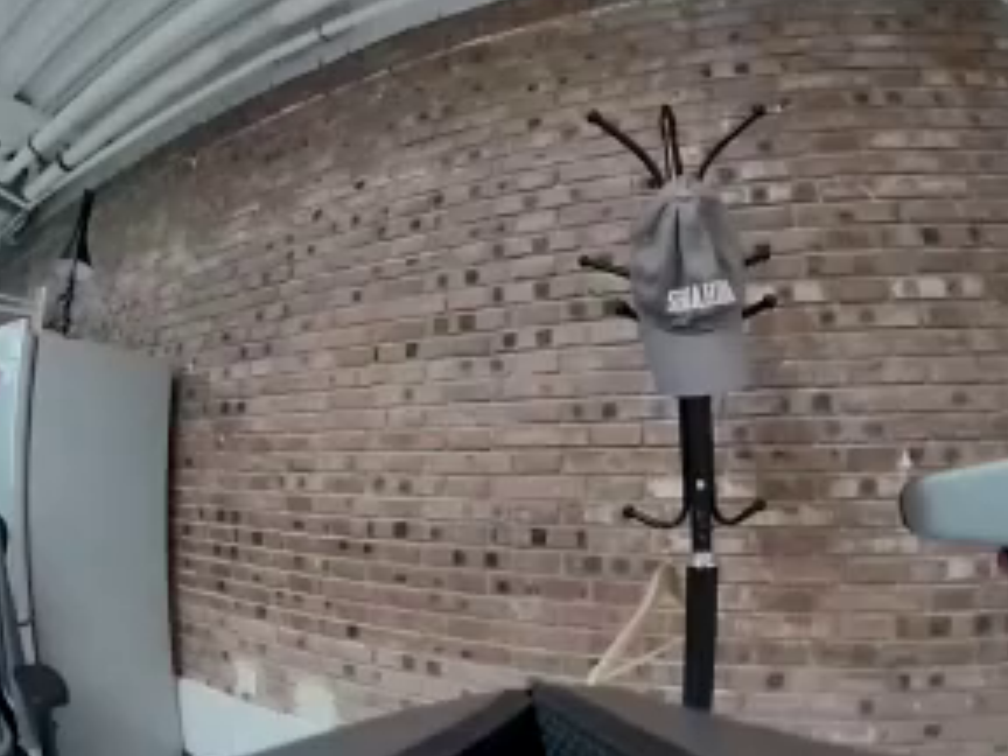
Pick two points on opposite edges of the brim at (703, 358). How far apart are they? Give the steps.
Physical span ~ 12.7 cm
Opposite edges: (649, 358), (747, 358)
Apparent span = 747 - 649 = 98 px
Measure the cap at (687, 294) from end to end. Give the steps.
Physical span ~ 27.1 cm
Opposite edges: (682, 179), (692, 393)
Apparent span = sqrt((692 - 682)**2 + (393 - 179)**2) = 214 px
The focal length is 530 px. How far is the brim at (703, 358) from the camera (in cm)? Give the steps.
Depth = focal length * physical span / apparent span = 530 * 12.7 / 98 = 68.7 cm
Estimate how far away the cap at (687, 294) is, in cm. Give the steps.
Depth = focal length * physical span / apparent span = 530 * 27.1 / 214 = 67.1 cm
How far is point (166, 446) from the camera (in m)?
1.620
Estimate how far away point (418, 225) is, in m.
1.441
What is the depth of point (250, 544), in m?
1.548
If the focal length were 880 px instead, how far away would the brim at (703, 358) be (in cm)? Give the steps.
Depth = focal length * physical span / apparent span = 880 * 12.7 / 98 = 114.0 cm
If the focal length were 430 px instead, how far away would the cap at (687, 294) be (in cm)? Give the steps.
Depth = focal length * physical span / apparent span = 430 * 27.1 / 214 = 54.5 cm
